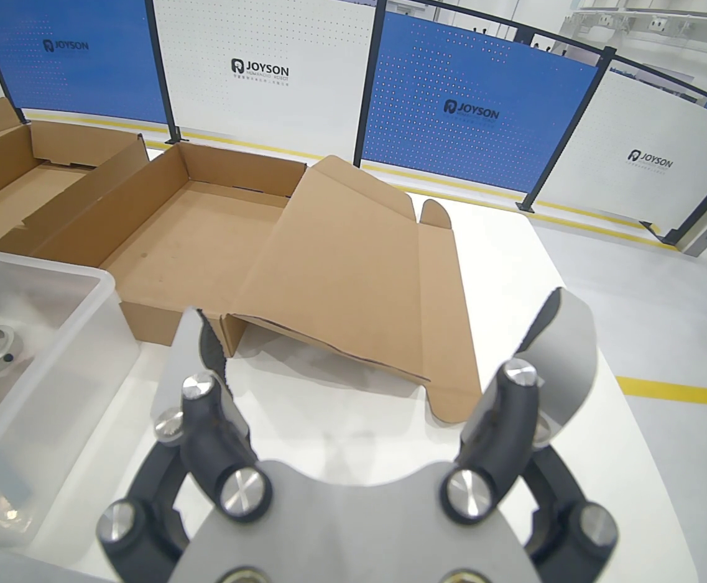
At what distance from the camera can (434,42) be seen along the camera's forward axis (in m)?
1.794

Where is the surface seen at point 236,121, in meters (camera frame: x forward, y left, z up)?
(2.291, 0.907, 1.323)

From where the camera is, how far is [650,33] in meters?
2.069

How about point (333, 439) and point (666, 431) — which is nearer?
point (333, 439)

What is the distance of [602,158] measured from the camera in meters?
2.114

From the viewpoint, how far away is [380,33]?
1.795 metres

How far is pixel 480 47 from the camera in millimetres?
1774

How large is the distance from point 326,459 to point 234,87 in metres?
2.605

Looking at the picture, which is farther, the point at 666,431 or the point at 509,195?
the point at 509,195

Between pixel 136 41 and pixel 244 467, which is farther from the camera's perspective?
pixel 136 41

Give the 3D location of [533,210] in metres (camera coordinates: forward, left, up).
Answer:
(2.406, -1.501, 0.677)

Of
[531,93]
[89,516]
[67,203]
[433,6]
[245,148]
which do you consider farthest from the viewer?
[245,148]

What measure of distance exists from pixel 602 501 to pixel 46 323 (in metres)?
0.577

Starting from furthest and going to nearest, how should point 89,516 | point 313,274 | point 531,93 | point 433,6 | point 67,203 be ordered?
point 531,93 → point 433,6 → point 67,203 → point 313,274 → point 89,516

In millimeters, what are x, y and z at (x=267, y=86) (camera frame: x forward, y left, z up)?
(2083, 610, 1464)

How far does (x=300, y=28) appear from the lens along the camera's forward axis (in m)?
1.825

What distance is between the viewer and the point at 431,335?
35.4cm

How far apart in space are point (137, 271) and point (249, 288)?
18.4cm

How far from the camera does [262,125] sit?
7.501 feet

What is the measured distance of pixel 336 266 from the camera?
0.349 m

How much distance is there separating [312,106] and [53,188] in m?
2.086

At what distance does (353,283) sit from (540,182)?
2628 mm

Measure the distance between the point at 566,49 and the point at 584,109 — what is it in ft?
1.323
